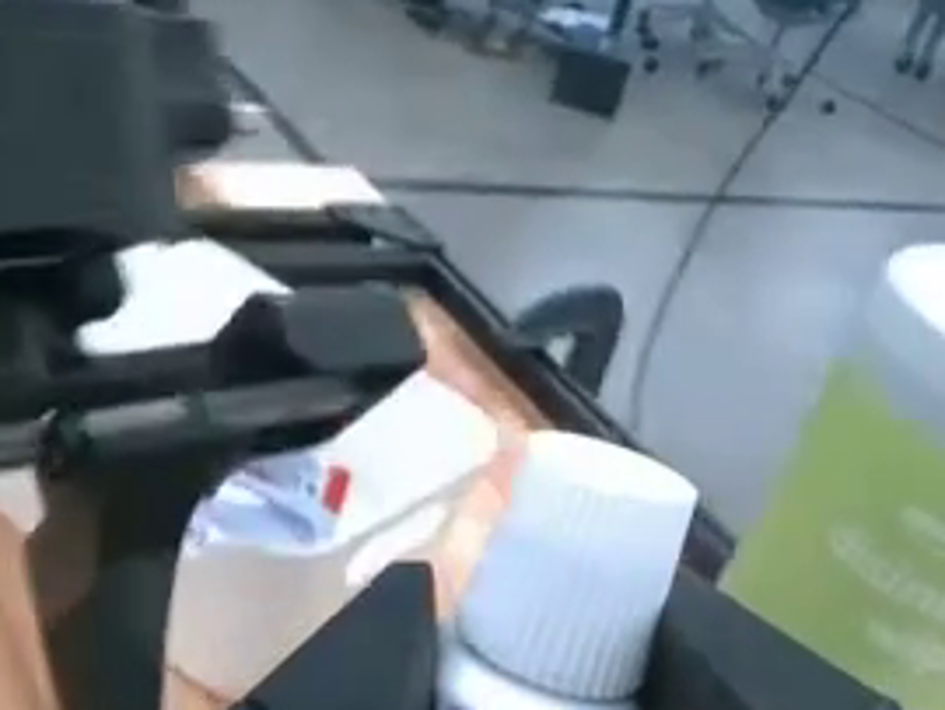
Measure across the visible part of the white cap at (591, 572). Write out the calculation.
Actual size ≈ 1.6 cm
Edges: (488, 538), (667, 597)
Apparent size = √((667 − 488)² + (597 − 538)²) = 188 px
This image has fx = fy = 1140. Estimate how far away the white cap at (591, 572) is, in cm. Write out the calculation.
Depth = focal length × actual size / apparent size = 1140 × 1.6 / 188 = 9.7 cm
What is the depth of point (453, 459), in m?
0.456
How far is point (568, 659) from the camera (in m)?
0.091
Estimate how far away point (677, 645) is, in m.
0.087
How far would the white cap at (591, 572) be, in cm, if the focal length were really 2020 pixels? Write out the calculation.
Depth = focal length × actual size / apparent size = 2020 × 1.6 / 188 = 17.2 cm
